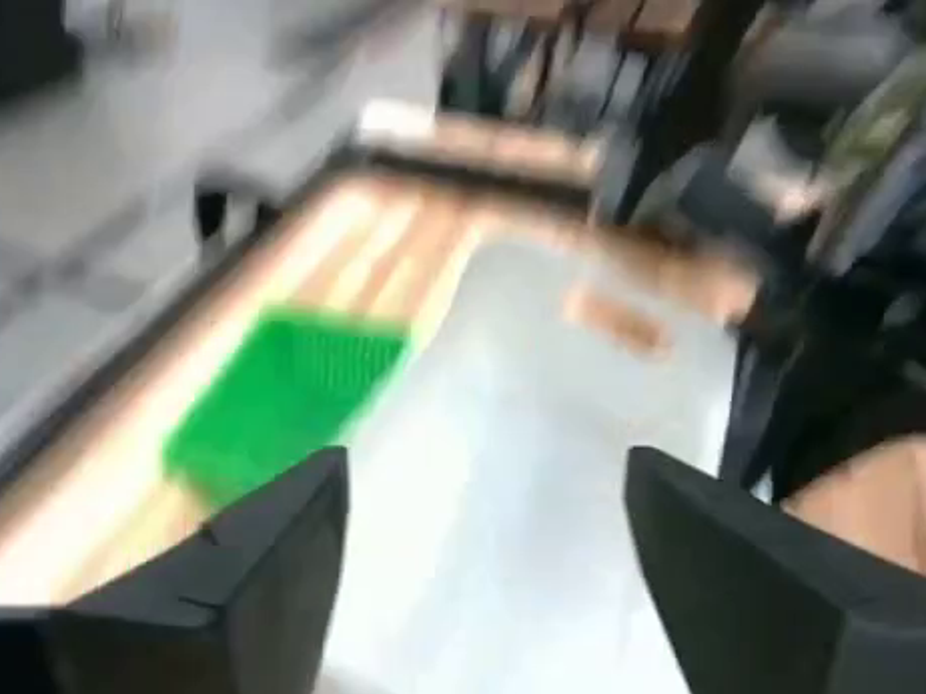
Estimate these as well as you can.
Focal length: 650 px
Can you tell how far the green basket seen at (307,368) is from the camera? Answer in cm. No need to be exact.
48 cm
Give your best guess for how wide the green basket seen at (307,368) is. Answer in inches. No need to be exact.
4 in
